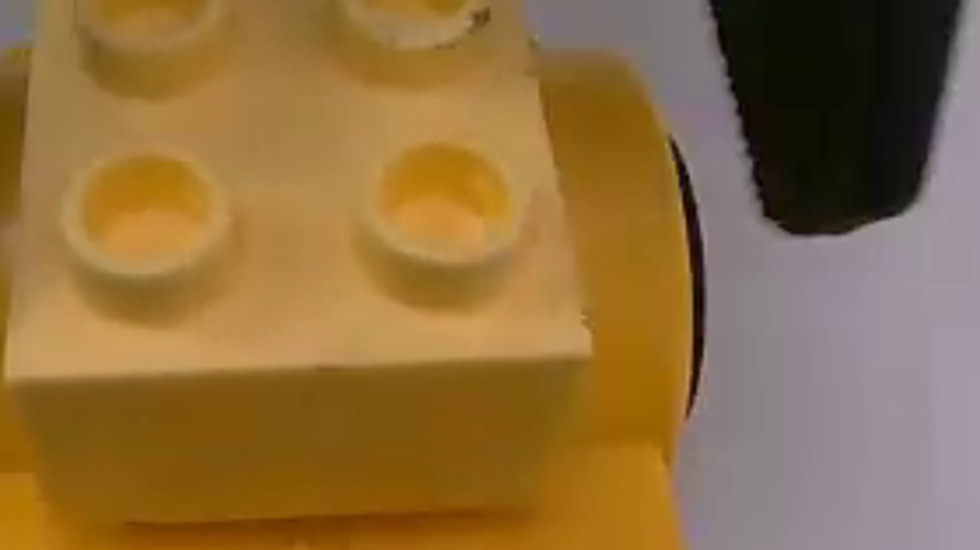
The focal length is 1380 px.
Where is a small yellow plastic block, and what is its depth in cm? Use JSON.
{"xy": [295, 282], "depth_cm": 7.8}
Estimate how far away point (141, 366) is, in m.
0.075
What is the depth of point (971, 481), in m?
0.118
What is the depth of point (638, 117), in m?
0.100
